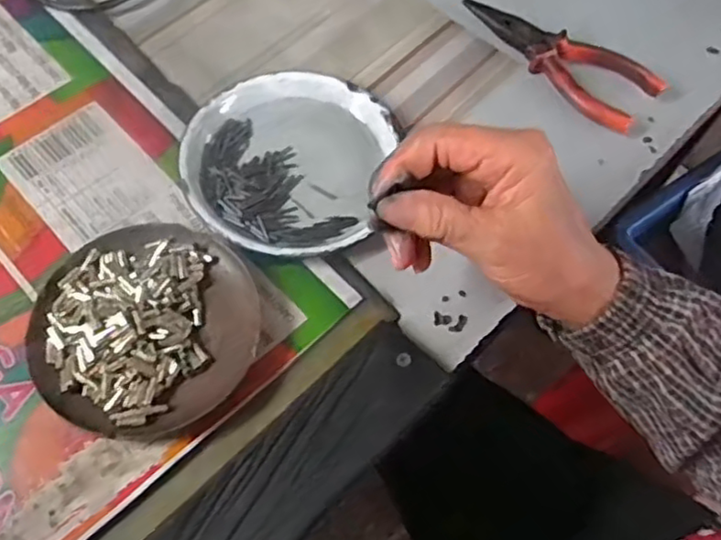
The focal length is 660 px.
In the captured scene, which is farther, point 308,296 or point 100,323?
point 308,296

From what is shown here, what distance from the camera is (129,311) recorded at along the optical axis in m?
0.339

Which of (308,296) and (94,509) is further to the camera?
(308,296)

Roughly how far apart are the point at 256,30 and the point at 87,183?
0.527 feet

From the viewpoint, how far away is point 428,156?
0.295m

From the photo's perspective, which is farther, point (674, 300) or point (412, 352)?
point (412, 352)

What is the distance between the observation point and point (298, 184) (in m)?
0.404

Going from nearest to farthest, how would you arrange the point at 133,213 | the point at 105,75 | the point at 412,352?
the point at 412,352, the point at 133,213, the point at 105,75

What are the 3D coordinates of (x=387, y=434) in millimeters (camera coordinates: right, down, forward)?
(14, 84, 340)

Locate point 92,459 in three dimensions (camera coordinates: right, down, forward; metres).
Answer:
(-0.132, 0.094, 0.330)

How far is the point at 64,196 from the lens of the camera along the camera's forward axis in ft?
1.305

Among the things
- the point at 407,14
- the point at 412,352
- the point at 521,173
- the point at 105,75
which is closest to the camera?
the point at 521,173

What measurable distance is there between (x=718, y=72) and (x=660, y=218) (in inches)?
4.89

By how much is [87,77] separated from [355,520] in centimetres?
70.1

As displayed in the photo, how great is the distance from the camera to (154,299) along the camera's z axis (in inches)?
13.78

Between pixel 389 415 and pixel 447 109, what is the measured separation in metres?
0.218

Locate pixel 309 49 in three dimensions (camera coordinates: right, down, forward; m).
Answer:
(-0.035, -0.150, 0.454)

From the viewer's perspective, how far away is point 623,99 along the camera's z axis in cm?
45.6

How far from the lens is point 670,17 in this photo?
1.681 feet

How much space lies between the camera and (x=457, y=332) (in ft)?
1.214

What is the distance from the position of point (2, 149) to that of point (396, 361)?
0.274m

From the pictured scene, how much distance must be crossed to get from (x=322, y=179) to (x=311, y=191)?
1.1 centimetres

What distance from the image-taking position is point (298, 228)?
391mm
